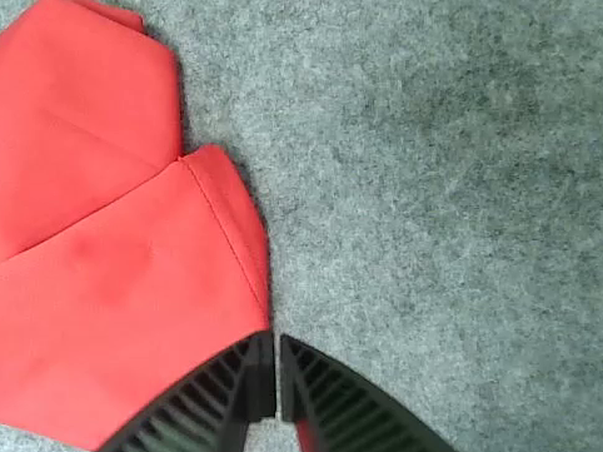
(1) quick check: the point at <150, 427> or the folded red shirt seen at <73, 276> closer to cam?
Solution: the point at <150, 427>
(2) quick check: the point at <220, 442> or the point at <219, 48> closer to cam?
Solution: the point at <220, 442>
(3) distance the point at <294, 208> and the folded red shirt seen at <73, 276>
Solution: about 9.3 cm
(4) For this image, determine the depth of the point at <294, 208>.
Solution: about 24.1 cm
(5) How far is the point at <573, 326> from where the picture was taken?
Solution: about 23.0 cm
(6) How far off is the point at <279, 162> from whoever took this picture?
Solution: about 24.1 cm
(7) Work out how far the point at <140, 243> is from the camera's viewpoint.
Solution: about 22.6 cm
